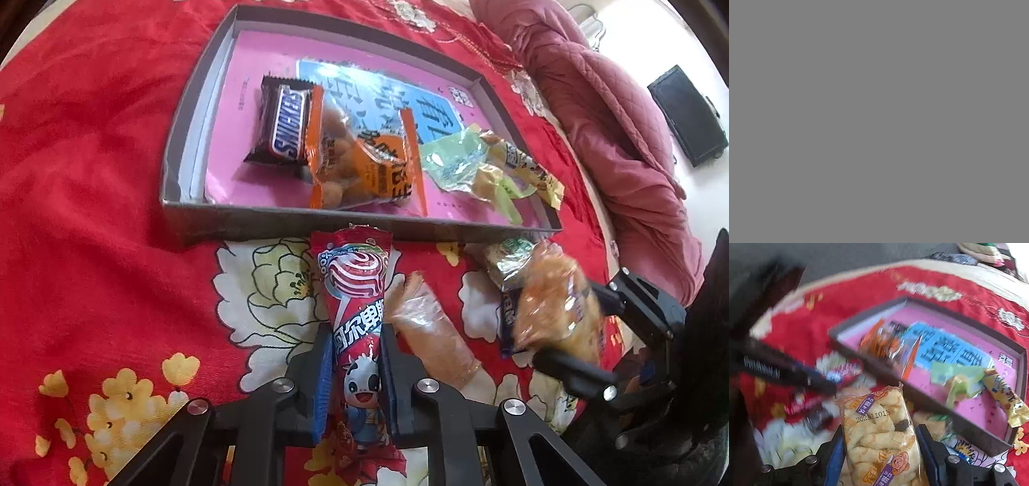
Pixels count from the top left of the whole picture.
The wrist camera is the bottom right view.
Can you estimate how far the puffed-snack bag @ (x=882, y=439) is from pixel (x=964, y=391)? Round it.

Approximately 12 cm

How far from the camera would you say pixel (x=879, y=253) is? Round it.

Approximately 79 cm

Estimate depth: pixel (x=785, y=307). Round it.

Approximately 40 cm

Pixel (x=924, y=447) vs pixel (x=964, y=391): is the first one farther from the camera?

Nope

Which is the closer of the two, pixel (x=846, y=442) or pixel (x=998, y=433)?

Pixel (x=846, y=442)

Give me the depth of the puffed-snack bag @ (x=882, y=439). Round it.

Approximately 9 cm

